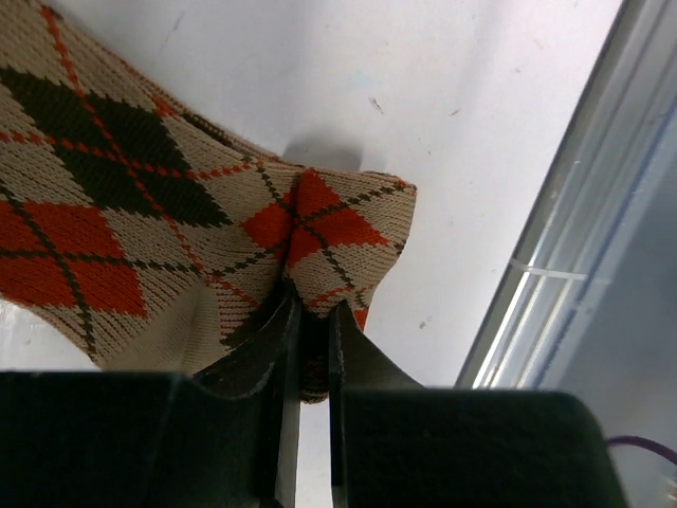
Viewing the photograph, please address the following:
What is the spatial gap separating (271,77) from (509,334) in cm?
20.4

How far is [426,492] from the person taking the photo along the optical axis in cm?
2.9

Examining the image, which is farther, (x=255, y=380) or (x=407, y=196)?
(x=407, y=196)

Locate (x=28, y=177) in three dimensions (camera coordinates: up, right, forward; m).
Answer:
(0.021, -0.082, 0.109)

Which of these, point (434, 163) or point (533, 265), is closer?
point (434, 163)

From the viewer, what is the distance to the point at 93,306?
0.12m

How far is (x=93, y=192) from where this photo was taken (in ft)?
0.38

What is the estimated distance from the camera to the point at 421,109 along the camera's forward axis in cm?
16.8

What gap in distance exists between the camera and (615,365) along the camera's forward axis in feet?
1.12

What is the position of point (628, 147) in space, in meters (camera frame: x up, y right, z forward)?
(0.065, 0.173, 0.242)

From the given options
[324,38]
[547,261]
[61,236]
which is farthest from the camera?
[547,261]

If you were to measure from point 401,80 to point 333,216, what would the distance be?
0.07 meters

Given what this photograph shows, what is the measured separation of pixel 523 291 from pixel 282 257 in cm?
16.7

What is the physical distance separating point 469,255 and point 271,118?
124 millimetres

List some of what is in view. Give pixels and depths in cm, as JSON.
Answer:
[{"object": "sock", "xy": [159, 233], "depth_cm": 12.6}]

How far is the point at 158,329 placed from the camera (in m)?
0.13

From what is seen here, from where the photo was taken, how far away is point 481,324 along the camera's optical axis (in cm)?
24.0

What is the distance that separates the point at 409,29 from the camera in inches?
6.04
